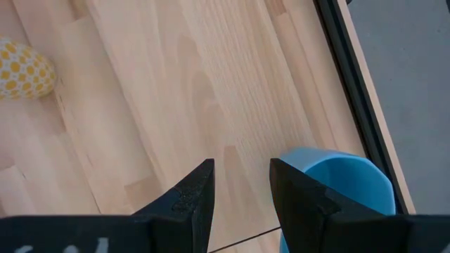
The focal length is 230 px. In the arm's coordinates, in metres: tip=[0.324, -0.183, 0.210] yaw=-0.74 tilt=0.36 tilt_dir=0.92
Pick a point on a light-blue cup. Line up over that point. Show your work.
Light-blue cup: pixel (342, 171)
Going straight down, the gripper lands at: (236, 142)
Gap right in the picture ≈ 0.108 m
Gap up in the picture ≈ -0.026 m
Picture right, in the arm's axes = (cos(yaw), sin(yaw)) = (cos(-0.74), sin(-0.74)) = (0.738, -0.674)
Picture up, in the arm's axes = (-sin(yaw), cos(yaw)) = (0.674, 0.738)
Move = gap right × picture right + gap up × picture up = 0.108 × (0.738, -0.674) + (-0.026) × (0.674, 0.738) = (0.062, -0.092) m
Goal = tip + move = (0.324, -0.183) + (0.062, -0.092) = (0.386, -0.275) m
Distance to move = √(0.062² + (-0.092)²) = 0.111 m
Lined up already (within 0.02 m)? 0.111 ≥ 0.02, so no
